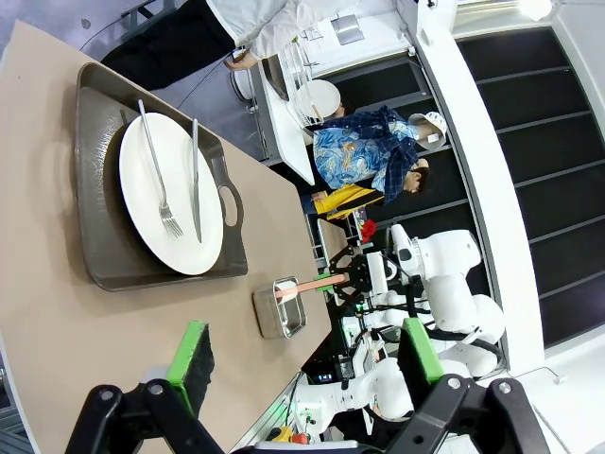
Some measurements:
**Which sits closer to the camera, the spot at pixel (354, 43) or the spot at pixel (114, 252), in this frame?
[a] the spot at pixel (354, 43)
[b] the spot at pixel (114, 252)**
b

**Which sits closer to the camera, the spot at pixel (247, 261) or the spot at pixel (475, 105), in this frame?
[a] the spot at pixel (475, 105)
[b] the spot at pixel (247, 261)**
b

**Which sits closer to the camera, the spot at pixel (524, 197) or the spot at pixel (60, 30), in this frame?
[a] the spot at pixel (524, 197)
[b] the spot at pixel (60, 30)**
b

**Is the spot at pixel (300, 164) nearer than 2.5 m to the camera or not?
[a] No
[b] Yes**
b

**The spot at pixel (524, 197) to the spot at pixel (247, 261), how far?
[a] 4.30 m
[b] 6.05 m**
a

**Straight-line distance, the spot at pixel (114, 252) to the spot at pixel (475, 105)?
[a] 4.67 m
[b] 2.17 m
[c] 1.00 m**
a

